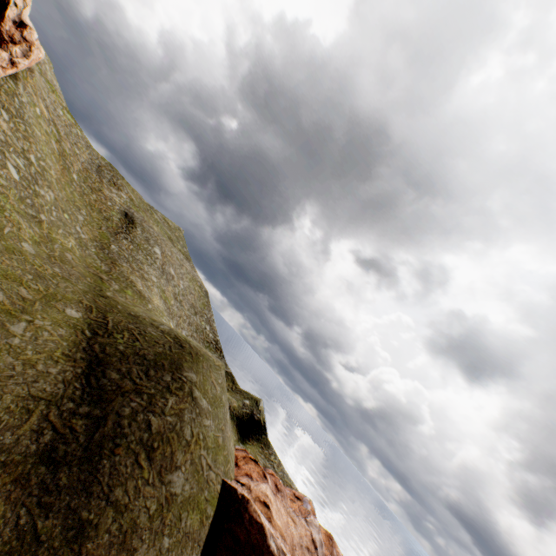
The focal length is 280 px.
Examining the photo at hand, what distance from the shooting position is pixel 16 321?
1748 centimetres

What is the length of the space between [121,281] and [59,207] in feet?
33.9

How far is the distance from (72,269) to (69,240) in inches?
199

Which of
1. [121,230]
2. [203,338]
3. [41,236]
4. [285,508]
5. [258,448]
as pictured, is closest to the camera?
[41,236]

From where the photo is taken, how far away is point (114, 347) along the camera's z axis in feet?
68.1

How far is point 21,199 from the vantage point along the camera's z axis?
81.0 ft

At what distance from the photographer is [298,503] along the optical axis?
3078cm

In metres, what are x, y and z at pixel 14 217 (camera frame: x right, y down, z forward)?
(-21.58, -4.94, 22.75)

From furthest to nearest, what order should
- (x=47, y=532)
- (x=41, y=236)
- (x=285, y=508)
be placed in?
(x=285, y=508)
(x=41, y=236)
(x=47, y=532)

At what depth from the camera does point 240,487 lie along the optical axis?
22438mm

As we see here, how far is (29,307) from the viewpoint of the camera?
18.9m

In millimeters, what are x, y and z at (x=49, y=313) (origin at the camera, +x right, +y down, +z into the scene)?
(-16227, 2504, 19781)

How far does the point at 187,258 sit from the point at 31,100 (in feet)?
144

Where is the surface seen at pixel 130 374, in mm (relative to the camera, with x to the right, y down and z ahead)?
(-10379, 6827, 19594)

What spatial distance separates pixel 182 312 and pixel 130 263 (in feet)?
47.4

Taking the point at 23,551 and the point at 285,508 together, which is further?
the point at 285,508

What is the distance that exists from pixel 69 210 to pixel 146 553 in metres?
33.6

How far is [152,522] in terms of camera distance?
15.6 m

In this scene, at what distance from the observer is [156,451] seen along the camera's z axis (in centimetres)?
1761

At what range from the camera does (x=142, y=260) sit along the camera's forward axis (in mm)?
42156

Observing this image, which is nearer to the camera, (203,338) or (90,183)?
(90,183)

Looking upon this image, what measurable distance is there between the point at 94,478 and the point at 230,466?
1222 cm
